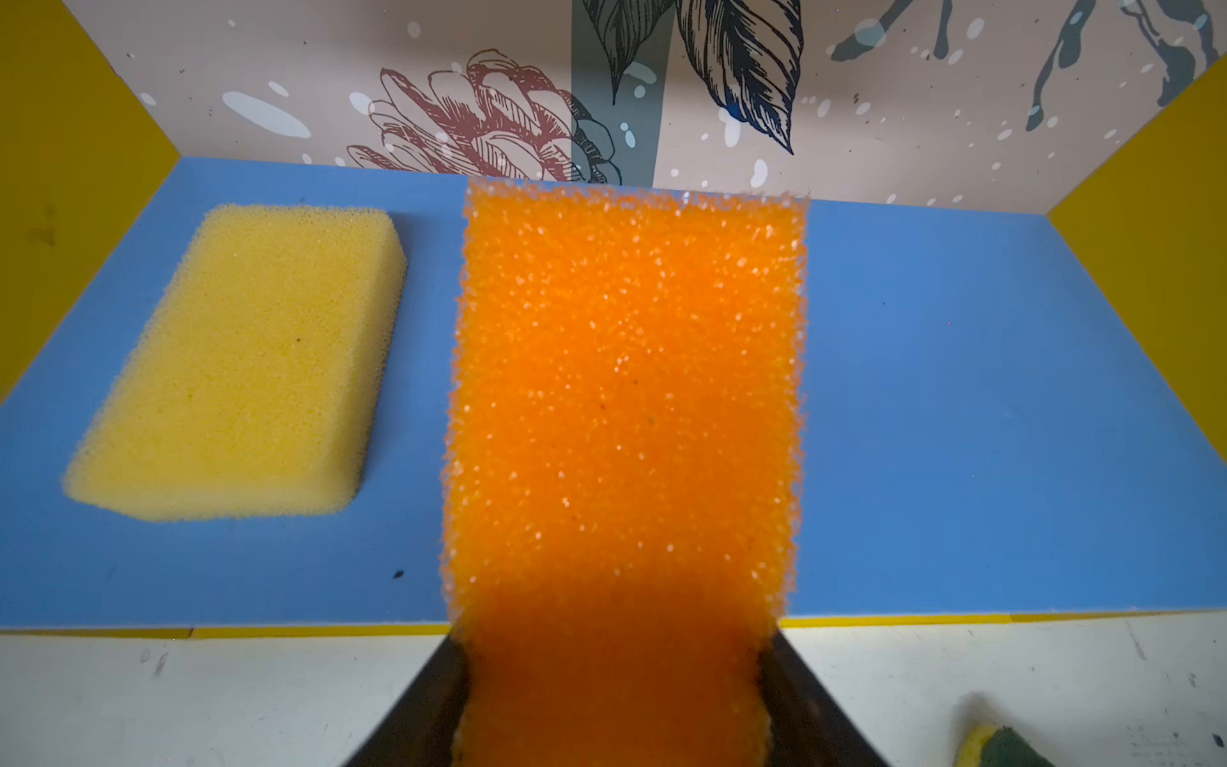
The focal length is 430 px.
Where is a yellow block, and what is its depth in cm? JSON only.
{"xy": [246, 358], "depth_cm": 14.9}
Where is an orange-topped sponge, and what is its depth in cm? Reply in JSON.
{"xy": [624, 398], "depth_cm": 7.8}
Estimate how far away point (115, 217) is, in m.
0.192
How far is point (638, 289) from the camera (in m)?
0.080
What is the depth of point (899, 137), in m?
0.440
